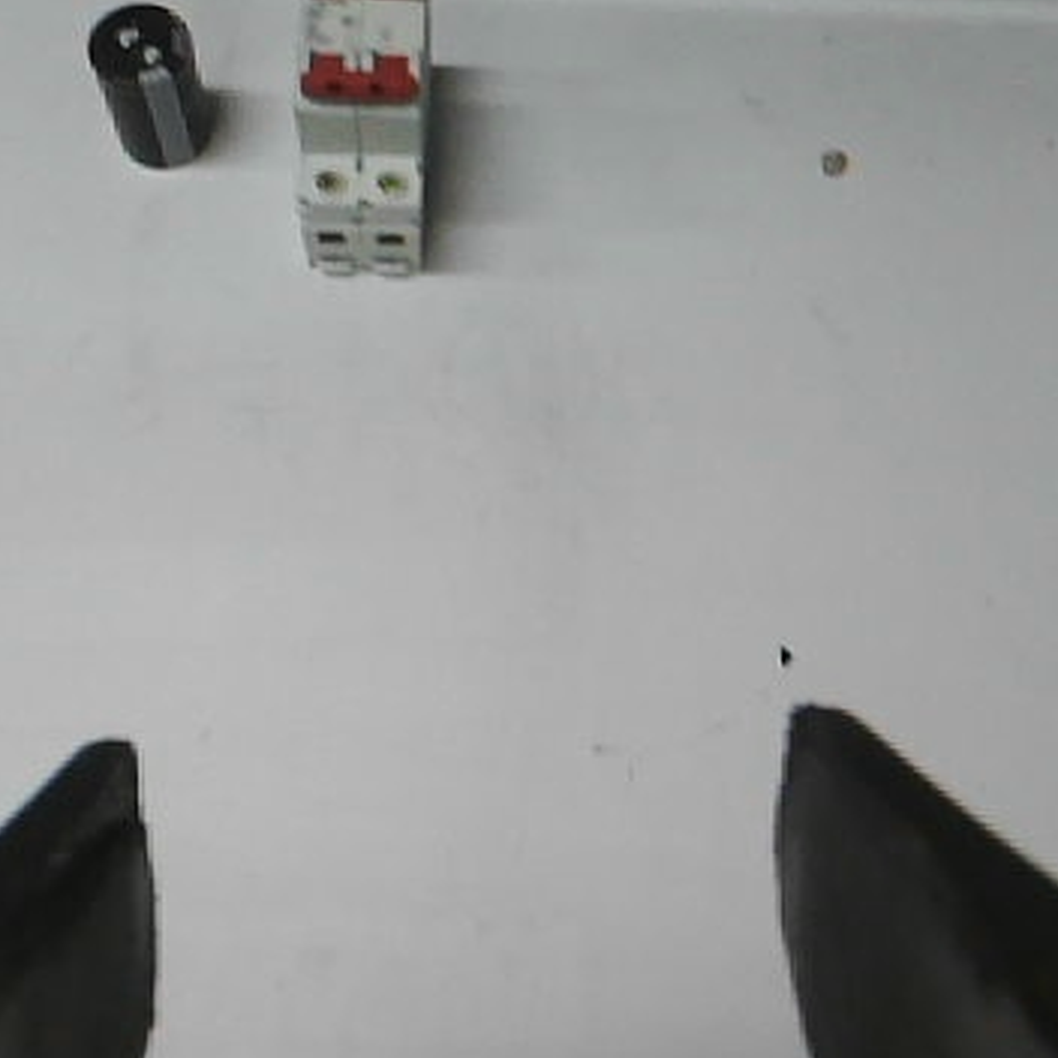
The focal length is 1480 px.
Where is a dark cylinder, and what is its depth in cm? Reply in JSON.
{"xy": [139, 46], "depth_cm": 43.0}
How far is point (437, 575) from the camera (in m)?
0.42
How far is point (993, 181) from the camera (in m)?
0.47
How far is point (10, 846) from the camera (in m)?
0.09
